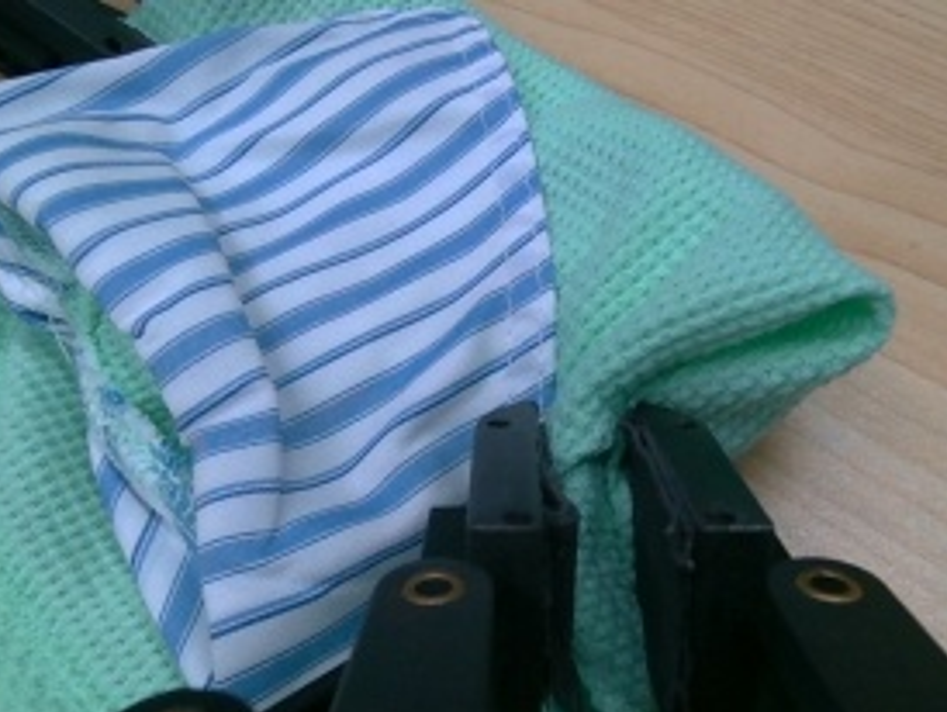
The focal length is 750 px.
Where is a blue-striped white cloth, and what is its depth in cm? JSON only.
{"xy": [264, 181], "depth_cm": 12.3}
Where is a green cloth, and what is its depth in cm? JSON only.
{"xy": [717, 309], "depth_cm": 9.1}
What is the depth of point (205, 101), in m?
0.125
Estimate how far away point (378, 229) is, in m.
0.119
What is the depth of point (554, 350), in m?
0.103
